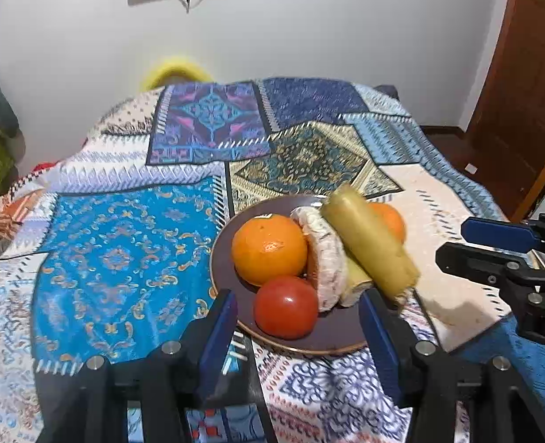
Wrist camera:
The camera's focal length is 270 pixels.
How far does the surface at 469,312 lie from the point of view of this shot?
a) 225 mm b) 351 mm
a) 225 mm
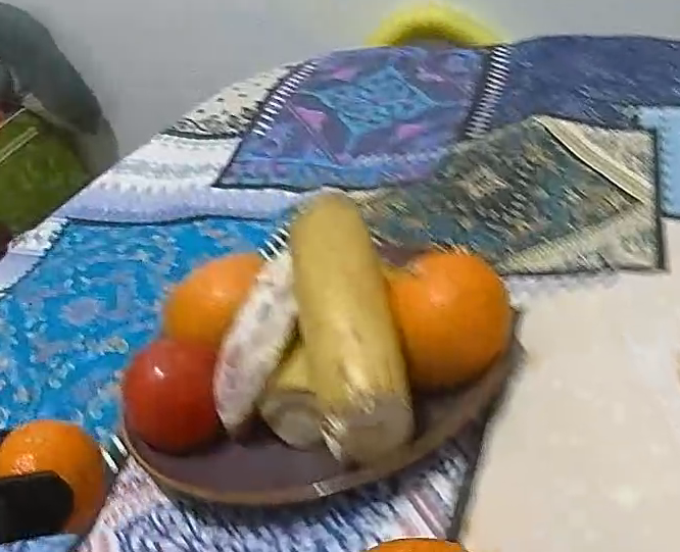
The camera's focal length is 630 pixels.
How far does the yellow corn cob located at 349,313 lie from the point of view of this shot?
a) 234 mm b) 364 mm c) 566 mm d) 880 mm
a) 234 mm
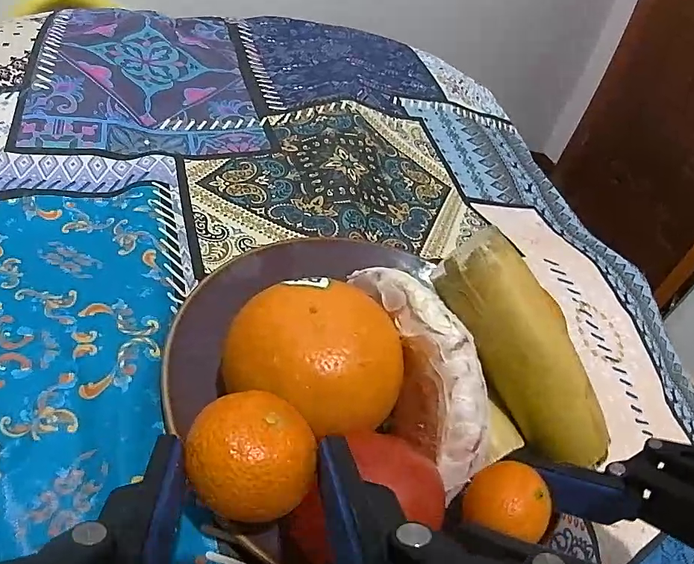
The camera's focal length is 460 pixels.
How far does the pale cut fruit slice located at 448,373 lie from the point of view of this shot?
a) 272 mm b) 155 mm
b) 155 mm
